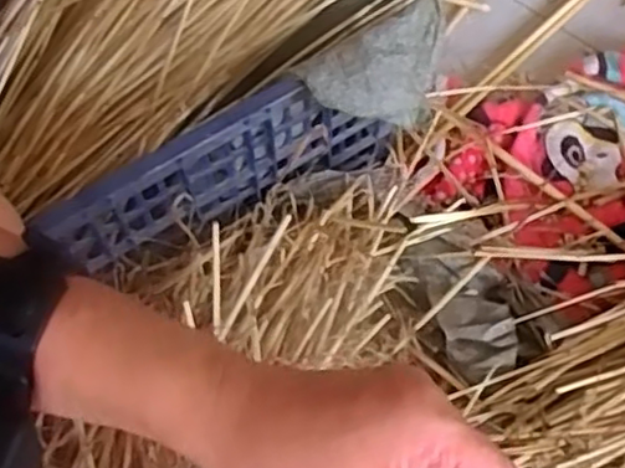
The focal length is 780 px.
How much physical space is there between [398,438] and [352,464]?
19mm

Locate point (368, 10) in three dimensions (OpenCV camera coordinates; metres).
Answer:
(0.047, -0.189, 0.637)

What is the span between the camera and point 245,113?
0.591 m

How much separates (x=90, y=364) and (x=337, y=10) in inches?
17.91

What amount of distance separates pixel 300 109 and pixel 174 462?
11.42 inches

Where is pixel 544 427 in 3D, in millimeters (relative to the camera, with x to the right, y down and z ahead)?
(195, 159, 673)

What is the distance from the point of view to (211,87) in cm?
68.7

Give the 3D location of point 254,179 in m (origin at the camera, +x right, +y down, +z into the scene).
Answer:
(-0.053, -0.051, 0.707)

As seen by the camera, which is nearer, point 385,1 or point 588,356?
point 385,1

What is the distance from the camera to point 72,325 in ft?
1.026

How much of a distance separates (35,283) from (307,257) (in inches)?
15.61

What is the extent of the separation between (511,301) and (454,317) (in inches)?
2.20

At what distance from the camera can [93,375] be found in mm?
311

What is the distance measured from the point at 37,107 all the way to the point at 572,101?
22.92 inches

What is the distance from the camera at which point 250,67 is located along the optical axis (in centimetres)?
68.8

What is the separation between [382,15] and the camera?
63.0cm

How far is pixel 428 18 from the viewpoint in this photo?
0.635 m

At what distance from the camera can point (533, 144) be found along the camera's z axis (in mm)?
869

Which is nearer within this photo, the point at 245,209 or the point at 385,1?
the point at 385,1

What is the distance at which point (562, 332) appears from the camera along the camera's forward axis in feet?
2.339
